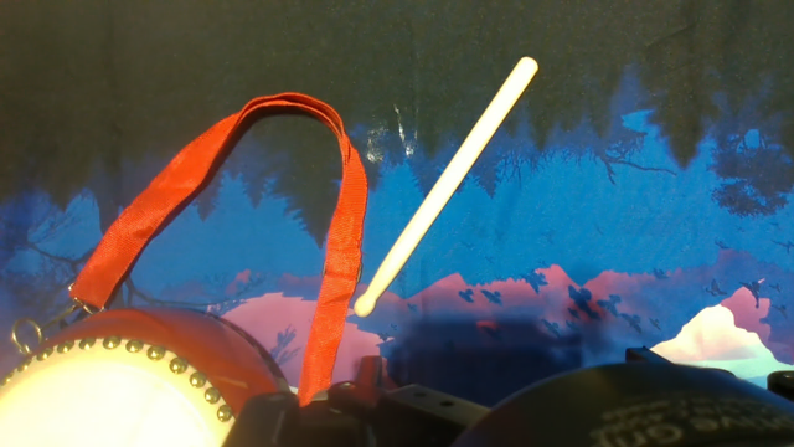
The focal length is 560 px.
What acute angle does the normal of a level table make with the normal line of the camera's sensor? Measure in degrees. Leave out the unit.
2
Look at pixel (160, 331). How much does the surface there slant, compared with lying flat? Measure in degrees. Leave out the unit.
87
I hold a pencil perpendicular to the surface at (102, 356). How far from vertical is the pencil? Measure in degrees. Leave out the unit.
35
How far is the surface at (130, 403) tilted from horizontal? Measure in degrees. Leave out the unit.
9
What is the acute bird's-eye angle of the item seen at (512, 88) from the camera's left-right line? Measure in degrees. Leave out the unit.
56
